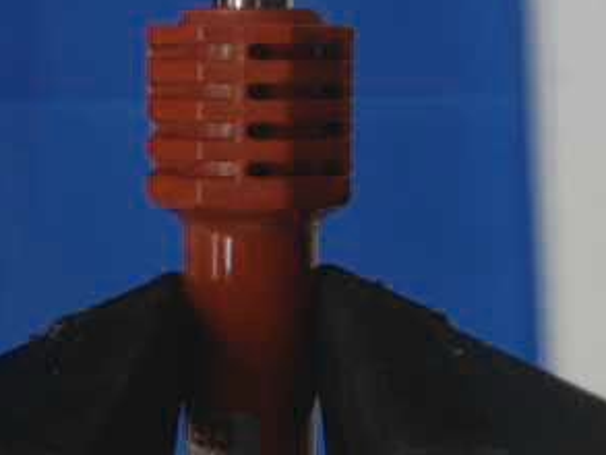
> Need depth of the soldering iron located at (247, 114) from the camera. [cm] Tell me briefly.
Close to 15.1 cm.
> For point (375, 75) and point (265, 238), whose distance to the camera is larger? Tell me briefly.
Point (375, 75), I'd say.
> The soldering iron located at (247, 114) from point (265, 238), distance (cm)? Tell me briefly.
roughly 1.4 cm
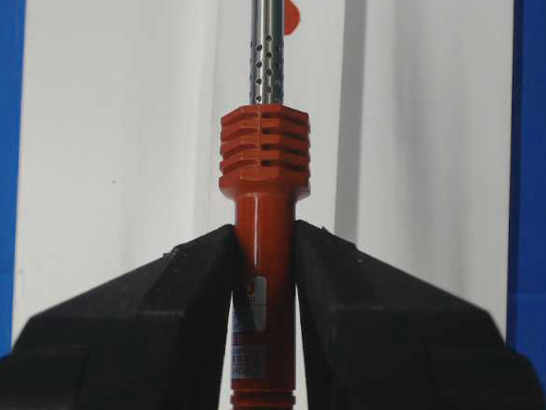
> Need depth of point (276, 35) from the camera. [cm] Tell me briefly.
Close to 16.2 cm.
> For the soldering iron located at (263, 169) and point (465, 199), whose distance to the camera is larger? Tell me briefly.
Point (465, 199), I'd say.
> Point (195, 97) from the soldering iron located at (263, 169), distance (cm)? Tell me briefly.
roughly 13.6 cm
